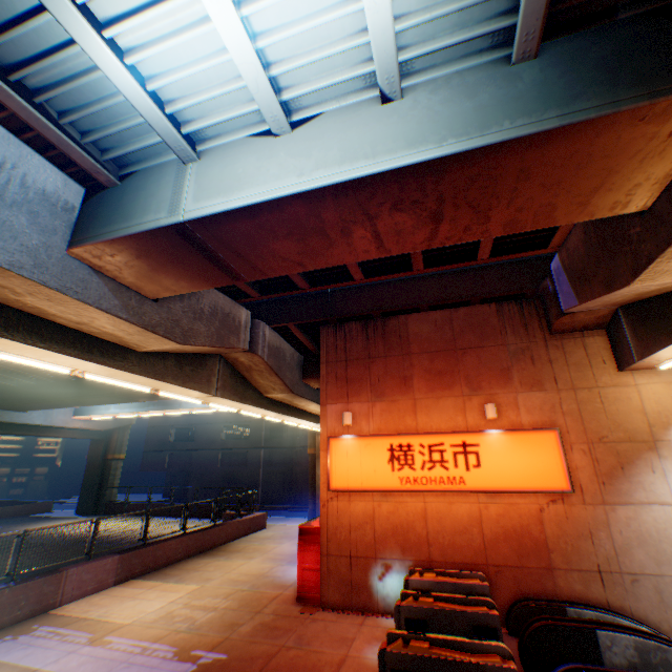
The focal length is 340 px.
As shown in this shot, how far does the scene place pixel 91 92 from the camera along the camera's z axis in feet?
16.8

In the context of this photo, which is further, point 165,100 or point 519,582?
point 519,582

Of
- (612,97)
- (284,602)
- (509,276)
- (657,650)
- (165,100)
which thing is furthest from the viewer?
(509,276)

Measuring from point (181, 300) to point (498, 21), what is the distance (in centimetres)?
823

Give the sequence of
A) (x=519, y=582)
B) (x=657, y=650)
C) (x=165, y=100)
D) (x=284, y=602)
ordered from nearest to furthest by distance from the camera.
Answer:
1. (x=165, y=100)
2. (x=657, y=650)
3. (x=519, y=582)
4. (x=284, y=602)

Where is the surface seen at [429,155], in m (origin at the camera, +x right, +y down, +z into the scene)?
(1.24, -2.38, 4.44)

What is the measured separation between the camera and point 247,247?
20.3 feet

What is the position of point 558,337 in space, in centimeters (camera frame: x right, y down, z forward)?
(678, 5, 1027)

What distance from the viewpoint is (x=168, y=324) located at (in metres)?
8.29

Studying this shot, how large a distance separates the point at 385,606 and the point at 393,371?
6.67 m

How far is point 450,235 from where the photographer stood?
5957mm

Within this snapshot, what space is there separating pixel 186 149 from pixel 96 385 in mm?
19558

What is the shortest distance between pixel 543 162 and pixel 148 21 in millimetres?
5462

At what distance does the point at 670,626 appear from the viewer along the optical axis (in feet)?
25.0

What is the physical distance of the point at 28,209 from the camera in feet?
18.4

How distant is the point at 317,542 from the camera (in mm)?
10516

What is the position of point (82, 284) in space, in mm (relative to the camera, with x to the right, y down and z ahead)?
(-4773, -978, 6324)

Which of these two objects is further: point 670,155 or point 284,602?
point 284,602

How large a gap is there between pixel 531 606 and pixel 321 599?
218 inches

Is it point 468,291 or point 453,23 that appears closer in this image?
point 453,23

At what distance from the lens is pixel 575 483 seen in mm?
8969

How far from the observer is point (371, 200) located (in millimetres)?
5109

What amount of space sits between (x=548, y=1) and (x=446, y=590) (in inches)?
444
